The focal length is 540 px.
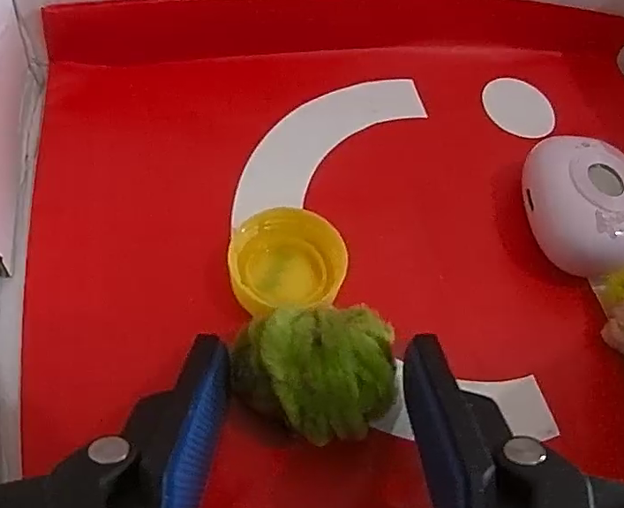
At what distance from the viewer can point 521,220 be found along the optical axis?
170 mm

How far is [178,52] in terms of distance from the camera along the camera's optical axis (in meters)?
0.18

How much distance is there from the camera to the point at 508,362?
142 millimetres

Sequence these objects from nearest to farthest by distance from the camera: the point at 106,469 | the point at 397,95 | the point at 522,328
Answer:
the point at 106,469 < the point at 522,328 < the point at 397,95

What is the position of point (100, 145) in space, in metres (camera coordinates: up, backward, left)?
(0.034, -0.162, 0.068)

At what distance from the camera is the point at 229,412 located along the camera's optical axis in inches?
4.94

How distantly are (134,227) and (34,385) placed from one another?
0.175 ft

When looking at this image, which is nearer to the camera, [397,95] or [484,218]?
[484,218]

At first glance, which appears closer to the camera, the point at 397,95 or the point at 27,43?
the point at 27,43

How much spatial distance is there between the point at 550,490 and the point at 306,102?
0.15 meters

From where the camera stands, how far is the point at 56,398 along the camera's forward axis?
120 mm

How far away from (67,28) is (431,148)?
0.440 feet

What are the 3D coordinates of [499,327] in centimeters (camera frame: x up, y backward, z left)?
(-2.2, -14.8, -5.3)

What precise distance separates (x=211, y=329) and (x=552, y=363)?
96mm

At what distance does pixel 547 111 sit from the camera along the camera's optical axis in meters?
0.20

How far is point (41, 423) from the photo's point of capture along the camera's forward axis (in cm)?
11.6

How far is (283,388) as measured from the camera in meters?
0.11

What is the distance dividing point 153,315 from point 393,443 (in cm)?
6.9

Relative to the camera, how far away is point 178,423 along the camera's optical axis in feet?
0.29

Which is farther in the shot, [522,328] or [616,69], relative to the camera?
[616,69]

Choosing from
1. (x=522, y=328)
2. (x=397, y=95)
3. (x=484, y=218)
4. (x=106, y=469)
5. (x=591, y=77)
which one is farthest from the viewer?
(x=591, y=77)

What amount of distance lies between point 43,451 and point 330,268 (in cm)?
8.7

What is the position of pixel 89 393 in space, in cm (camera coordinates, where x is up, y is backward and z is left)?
(-3.5, -12.3, 5.5)
